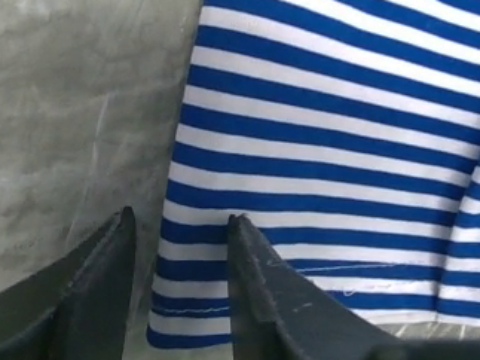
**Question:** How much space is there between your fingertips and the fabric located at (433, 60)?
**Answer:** About 0.092 m.

